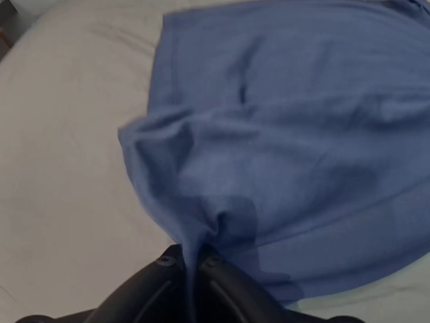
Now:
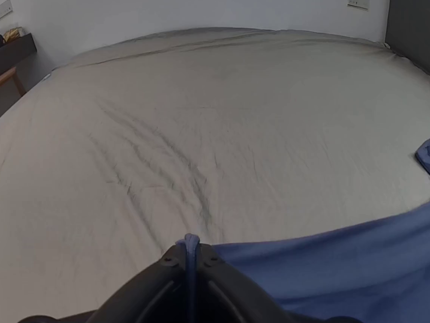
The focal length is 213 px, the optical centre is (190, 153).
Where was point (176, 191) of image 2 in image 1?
[159, 17]
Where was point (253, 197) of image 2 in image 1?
[223, 5]
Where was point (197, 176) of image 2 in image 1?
[175, 7]
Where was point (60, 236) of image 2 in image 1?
[67, 76]
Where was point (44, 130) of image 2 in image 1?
[43, 43]
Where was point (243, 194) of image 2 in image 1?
[214, 5]
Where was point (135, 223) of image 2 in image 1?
[129, 40]
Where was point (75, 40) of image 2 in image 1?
out of view
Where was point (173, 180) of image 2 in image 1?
[156, 14]
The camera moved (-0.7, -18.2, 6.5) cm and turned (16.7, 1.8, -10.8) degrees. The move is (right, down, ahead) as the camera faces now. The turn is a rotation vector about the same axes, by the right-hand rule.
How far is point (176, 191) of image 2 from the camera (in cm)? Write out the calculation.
Same point in image 1: (159, 17)
Lens distortion: too large to triangulate
Estimated depth ~ 28.2 cm
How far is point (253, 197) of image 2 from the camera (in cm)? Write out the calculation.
Same point in image 1: (223, 5)
Lens distortion: too large to triangulate
Estimated depth ~ 26.1 cm
